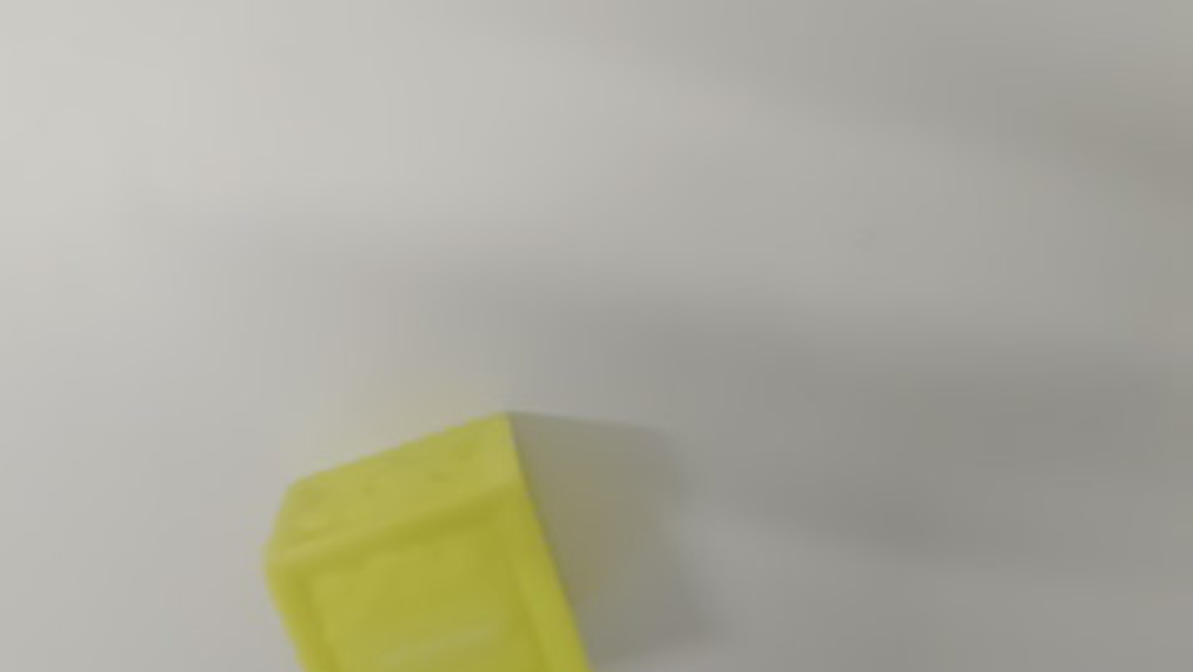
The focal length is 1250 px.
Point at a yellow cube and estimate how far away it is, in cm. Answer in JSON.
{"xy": [412, 576], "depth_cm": 24.1}
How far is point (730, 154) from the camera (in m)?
0.268
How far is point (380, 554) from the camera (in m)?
0.240
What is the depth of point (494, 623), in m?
0.242
